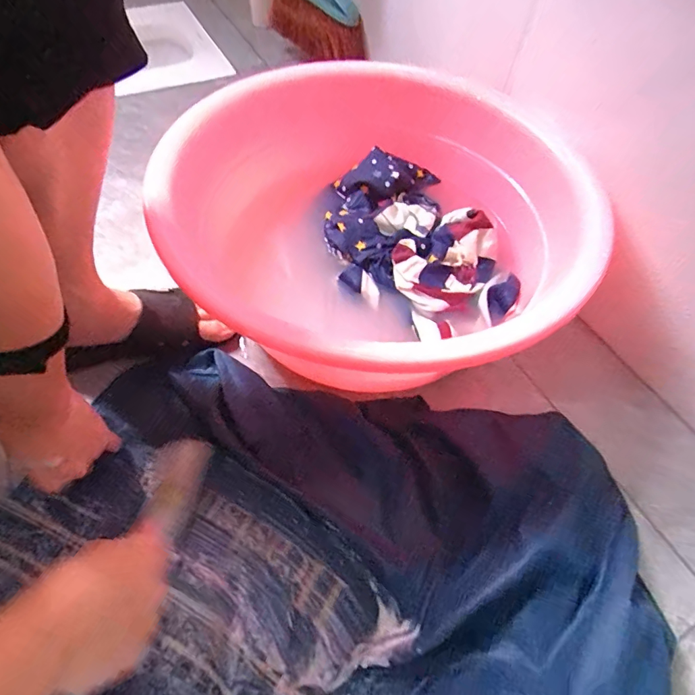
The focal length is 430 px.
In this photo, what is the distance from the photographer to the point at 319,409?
506mm

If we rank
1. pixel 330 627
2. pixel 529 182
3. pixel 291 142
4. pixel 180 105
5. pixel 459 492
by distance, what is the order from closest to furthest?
pixel 330 627 → pixel 459 492 → pixel 529 182 → pixel 291 142 → pixel 180 105

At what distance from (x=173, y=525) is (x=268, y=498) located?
0.322ft

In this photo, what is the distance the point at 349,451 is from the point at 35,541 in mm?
331

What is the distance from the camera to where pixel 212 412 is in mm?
491

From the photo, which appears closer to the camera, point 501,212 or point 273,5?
point 501,212

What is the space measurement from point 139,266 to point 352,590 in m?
0.542

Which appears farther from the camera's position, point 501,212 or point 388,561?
point 501,212

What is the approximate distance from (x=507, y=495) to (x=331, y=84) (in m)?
0.563

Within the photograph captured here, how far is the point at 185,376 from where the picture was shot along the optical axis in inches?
20.24

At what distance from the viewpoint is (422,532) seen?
0.434 meters

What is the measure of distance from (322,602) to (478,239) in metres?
0.452

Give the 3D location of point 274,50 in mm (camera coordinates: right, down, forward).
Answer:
(-172, -705, 1016)

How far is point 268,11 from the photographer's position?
0.964 meters

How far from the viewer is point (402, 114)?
60.2cm

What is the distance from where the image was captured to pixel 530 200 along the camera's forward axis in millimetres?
546

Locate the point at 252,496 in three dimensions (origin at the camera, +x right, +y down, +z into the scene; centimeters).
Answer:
(-10.2, 15.9, 45.8)

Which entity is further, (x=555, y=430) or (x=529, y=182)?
(x=529, y=182)

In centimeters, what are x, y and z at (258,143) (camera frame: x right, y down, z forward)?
(-13.0, -29.7, 62.3)

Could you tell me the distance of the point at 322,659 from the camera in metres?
0.386

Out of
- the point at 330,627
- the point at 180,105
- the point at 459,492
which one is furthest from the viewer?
the point at 180,105

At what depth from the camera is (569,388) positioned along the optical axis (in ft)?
1.837

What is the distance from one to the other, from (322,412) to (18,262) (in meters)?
0.329
